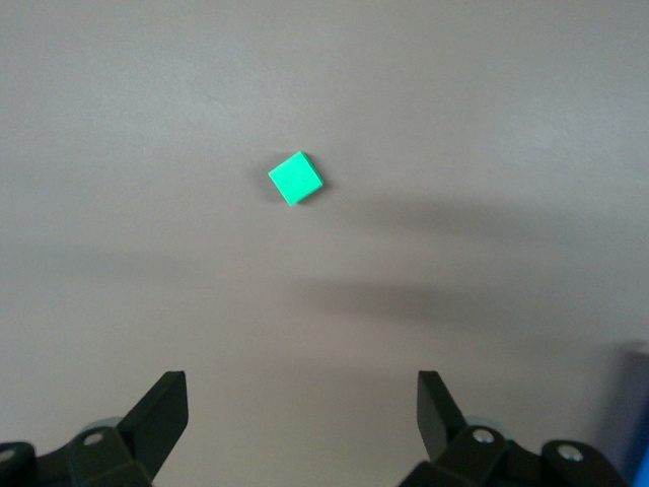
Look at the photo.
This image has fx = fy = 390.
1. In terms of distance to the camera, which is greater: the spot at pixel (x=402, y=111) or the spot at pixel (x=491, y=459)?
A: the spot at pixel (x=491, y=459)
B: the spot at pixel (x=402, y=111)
B
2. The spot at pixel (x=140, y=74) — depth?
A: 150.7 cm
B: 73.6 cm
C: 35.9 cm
C
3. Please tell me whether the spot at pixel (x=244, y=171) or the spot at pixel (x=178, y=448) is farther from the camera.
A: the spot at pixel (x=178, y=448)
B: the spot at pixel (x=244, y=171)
A
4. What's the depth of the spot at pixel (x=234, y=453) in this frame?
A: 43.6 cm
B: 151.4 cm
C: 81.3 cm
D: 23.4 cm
A
